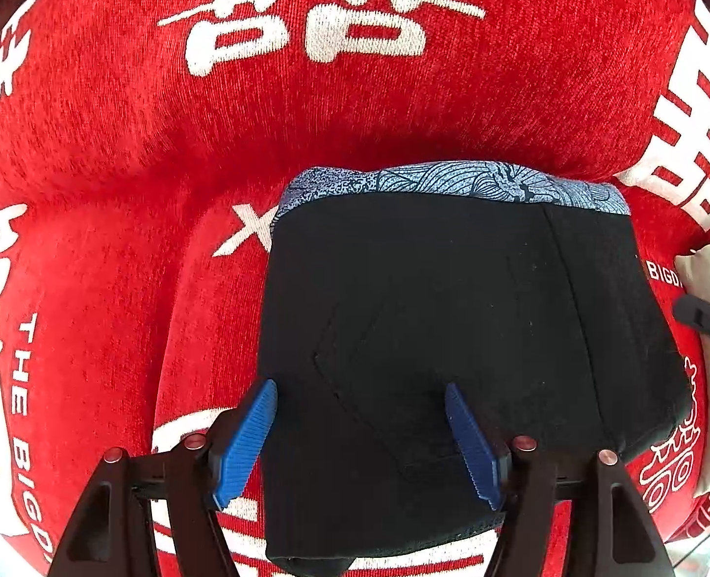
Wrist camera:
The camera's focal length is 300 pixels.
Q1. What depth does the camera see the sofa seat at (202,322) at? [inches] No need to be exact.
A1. The sofa seat at (202,322) sits about 8 inches away.

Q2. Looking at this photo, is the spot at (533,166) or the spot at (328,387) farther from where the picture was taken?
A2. The spot at (533,166) is farther.

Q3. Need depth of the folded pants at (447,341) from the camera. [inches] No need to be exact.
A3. That's 4 inches.

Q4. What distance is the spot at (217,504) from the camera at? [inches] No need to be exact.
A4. It's roughly 2 inches from the lens.

